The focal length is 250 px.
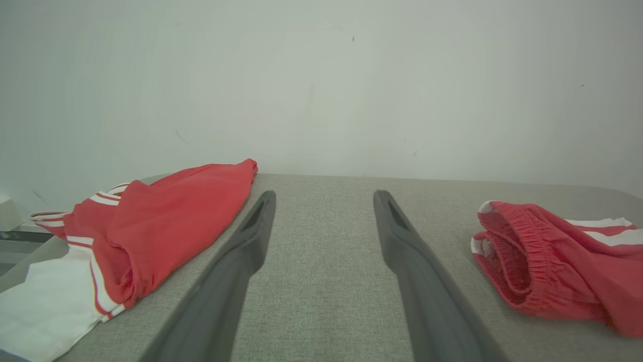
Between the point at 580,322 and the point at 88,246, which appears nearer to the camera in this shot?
the point at 580,322

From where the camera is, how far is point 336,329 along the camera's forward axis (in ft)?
0.64

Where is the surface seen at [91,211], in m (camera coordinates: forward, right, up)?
(0.264, -0.267, -0.023)

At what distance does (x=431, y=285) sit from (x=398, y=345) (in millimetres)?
158

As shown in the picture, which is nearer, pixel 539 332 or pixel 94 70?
pixel 539 332

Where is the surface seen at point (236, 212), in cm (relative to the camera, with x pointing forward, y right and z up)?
(31.8, -11.5, -2.8)

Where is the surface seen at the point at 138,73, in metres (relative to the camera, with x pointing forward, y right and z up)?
(0.518, -0.414, 0.265)

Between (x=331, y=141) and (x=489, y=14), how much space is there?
43.0 cm

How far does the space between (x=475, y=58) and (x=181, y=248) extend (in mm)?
664

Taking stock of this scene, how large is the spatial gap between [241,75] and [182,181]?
309 mm

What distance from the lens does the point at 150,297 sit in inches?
8.23

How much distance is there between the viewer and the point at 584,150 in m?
0.62

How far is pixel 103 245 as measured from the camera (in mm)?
221

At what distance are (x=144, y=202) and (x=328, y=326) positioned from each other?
0.25 m

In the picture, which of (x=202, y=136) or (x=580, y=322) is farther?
(x=202, y=136)

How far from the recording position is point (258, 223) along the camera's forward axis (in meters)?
0.09

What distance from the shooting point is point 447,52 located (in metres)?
0.52

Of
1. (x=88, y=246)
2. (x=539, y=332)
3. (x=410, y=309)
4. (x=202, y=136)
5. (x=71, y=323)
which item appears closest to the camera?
(x=410, y=309)

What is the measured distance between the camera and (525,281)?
214 mm

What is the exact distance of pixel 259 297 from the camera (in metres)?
0.22

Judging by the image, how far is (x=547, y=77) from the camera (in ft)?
1.79

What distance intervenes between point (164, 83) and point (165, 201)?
0.39 meters

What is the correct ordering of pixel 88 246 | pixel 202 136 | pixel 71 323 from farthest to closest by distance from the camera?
pixel 202 136 → pixel 88 246 → pixel 71 323
